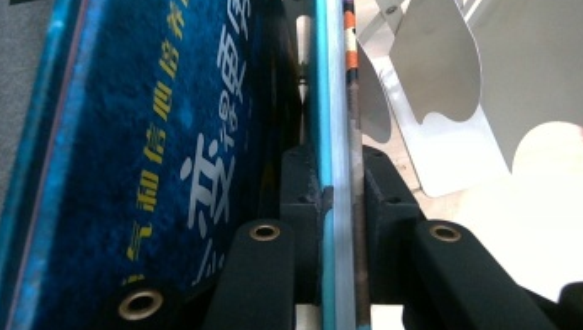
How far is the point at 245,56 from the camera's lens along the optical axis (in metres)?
0.141

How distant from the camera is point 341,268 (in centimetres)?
8.0

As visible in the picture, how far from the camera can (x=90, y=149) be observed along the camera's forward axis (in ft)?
0.202

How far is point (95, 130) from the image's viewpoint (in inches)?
2.46

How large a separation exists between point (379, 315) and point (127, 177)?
295 millimetres

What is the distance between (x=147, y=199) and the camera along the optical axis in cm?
7.9

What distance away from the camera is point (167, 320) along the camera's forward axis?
5.4 centimetres

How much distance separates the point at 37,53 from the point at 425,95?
1.238 m

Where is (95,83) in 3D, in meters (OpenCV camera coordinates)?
(-0.033, -0.014, 0.062)

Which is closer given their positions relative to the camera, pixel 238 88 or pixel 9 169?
pixel 238 88

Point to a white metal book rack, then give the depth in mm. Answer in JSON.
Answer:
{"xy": [533, 56], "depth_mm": 261}

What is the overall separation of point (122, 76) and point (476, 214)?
0.335 meters

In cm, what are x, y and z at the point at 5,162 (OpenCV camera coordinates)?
(-80.9, -0.8, 104.9)

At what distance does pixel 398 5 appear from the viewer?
263mm

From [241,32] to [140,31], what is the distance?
66 millimetres

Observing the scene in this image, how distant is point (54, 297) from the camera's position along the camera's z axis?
5.6 centimetres

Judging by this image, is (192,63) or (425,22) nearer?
(192,63)

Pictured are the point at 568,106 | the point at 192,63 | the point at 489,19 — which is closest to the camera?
the point at 192,63
